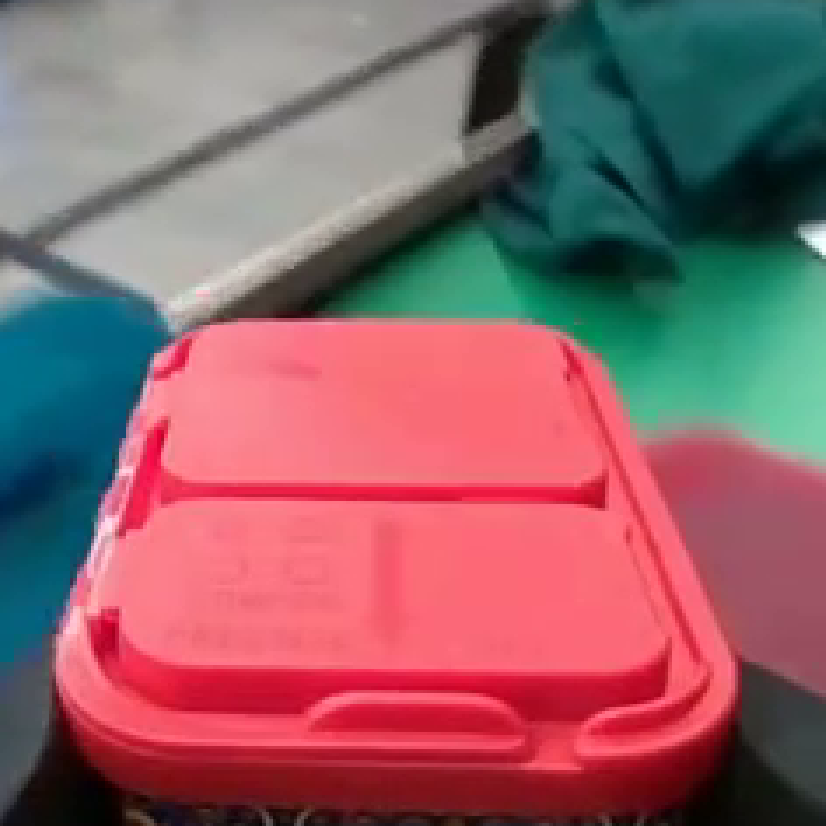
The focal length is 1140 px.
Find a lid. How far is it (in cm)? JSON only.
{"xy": [390, 628], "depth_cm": 7.9}
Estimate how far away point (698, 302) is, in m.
0.477
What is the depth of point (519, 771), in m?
0.074
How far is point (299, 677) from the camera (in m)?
0.077
